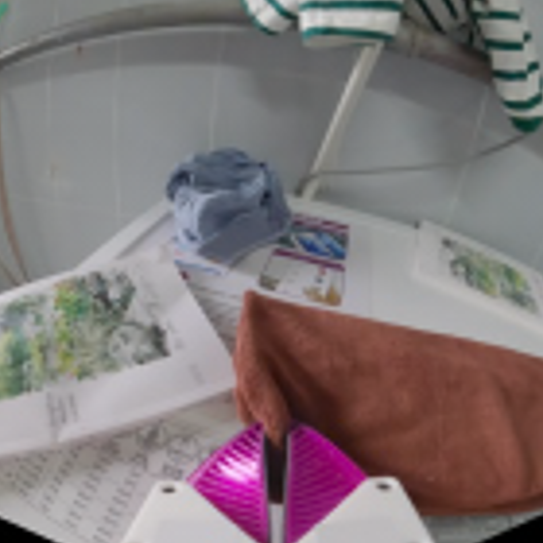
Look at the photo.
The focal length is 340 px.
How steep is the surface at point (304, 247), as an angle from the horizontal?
0 deg
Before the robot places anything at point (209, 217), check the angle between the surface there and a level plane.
45 deg
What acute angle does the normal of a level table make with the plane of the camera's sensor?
34 deg
